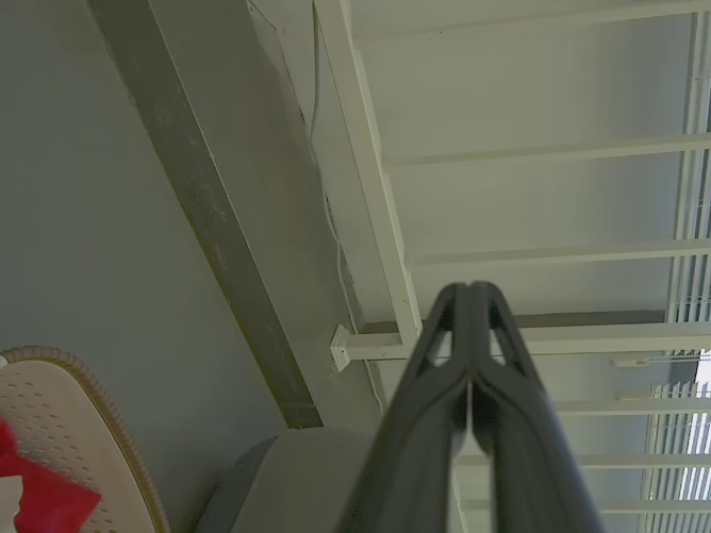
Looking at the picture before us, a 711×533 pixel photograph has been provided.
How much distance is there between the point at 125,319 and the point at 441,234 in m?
0.644

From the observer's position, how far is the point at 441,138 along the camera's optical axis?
1017 mm

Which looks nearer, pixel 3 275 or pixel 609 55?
pixel 3 275

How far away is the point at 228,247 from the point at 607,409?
2.676 ft

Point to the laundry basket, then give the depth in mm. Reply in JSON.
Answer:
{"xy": [110, 499], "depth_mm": 507}

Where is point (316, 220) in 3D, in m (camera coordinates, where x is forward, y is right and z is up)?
(1.046, -0.073, 0.090)

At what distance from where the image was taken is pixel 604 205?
984 millimetres

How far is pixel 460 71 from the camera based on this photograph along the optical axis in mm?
936

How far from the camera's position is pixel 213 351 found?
83.6 cm

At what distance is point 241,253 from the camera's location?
81.6 centimetres

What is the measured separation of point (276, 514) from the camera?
2.180 feet

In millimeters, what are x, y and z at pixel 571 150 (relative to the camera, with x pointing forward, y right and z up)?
(729, 316, 173)

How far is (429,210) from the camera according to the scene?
108.1cm

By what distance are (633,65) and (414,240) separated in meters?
0.544

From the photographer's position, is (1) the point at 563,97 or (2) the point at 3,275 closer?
(2) the point at 3,275

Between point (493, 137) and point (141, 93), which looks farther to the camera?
point (493, 137)

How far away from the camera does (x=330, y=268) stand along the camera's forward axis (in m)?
1.092

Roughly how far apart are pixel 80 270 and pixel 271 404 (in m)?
0.462
